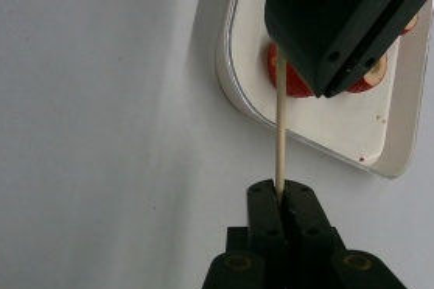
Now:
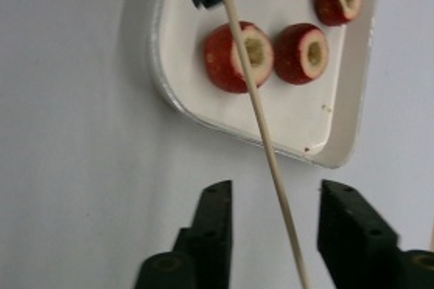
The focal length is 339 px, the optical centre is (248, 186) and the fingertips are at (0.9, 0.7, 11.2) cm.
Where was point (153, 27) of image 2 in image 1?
[227, 26]
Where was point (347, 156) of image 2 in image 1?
[404, 166]
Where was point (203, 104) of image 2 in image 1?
[266, 106]
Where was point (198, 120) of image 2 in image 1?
[263, 118]
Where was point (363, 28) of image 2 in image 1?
[419, 41]
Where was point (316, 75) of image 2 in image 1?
[375, 82]
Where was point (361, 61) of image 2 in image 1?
[418, 71]
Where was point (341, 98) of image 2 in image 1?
[396, 109]
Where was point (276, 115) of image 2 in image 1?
[332, 124]
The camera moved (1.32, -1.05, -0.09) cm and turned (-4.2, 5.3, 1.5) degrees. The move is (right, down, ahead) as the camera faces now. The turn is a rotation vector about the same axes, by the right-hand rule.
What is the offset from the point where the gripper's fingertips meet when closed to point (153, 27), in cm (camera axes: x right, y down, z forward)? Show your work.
Same point in image 1: (227, 26)
Lens distortion: small
Without the rotation = (227, 26) rotated by (4.2, -5.3, -1.5) degrees = (189, -6)
Disparity in x = 189 - 153 = 36 px
Pixels from centre = 189 - 248 = -59 px
Depth = (focal length * move right - pixels from centre * move ahead) / disparity = (339 * 1.32 - (-59) * (-0.09)) / 36 = (447.48 - 5.31) / 36 = 442.17 / 36 = 12.3 cm
Right of the camera = (x - centre x) * depth / focal length = (153 - 248) * 12.3 / 339 = -3.4 cm
Down from the camera = (y - centre y) * depth / focal length = (27 - 186) * 12.3 / 339 = -5.8 cm
From the fingertips = (right, down, depth) - fingertips = (-3.4, -5.8, 12.3) - (0.9, 0.7, 11.2) = (-4.3, -6.5, 1.1) cm
Would closing now pinch that exact spot? no
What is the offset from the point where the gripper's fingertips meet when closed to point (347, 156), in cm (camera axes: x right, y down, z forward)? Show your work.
Same point in image 1: (404, 166)
Lens distortion: small
Without the rotation = (404, 166) rotated by (4.2, -5.3, -1.5) degrees = (368, 139)
Disparity in x = 368 - 347 = 21 px
Pixels from centre = 368 - 248 = 120 px
Depth = (focal length * move right - pixels from centre * move ahead) / disparity = (339 * 1.32 - 120 * (-0.09)) / 21 = (447.48 - (-10.8)) / 21 = 458.28 / 21 = 21.8 cm
Right of the camera = (x - centre x) * depth / focal length = (347 - 248) * 21.8 / 339 = 6.4 cm
Down from the camera = (y - centre y) * depth / focal length = (156 - 186) * 21.8 / 339 = -1.9 cm
From the fingertips = (right, down, depth) - fingertips = (6.4, -1.9, 21.8) - (0.9, 0.7, 11.2) = (5.5, -2.6, 10.6) cm
Would closing now pinch that exact spot? no
